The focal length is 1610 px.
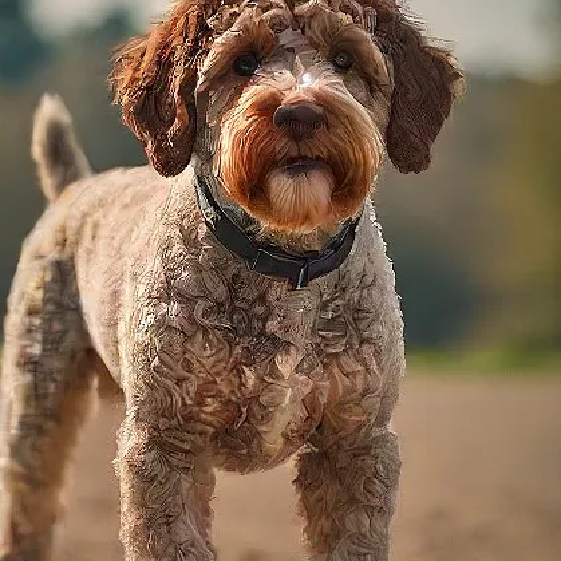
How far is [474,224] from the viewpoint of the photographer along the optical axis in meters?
25.4

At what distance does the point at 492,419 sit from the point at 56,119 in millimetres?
10341

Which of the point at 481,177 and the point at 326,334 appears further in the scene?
the point at 481,177

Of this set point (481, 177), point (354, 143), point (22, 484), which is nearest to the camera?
point (354, 143)

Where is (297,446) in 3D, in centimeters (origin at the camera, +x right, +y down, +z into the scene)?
(5, 51, 495)

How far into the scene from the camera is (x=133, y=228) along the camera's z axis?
5450 mm

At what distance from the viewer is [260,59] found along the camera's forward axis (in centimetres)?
451

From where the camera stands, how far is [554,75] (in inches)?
1105

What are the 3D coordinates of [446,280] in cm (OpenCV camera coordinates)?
(247, 0, 2403)

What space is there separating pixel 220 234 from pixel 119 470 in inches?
31.1

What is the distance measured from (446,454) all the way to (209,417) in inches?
367

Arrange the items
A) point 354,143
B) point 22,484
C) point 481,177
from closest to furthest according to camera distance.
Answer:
point 354,143
point 22,484
point 481,177

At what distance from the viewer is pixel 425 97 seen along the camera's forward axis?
15.8 ft

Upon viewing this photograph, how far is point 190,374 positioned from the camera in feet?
15.4

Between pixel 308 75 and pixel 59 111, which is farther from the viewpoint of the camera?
pixel 59 111

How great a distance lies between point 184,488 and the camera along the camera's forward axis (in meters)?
4.77

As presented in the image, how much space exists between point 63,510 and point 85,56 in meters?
15.2

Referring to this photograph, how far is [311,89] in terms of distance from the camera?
426cm

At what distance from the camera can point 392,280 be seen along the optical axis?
5091 millimetres

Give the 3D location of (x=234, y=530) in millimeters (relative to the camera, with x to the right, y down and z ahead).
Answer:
(-301, 1657, 10611)

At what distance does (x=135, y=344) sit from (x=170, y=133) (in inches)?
25.2

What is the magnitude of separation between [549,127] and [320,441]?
23.9m

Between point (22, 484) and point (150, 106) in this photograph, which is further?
point (22, 484)
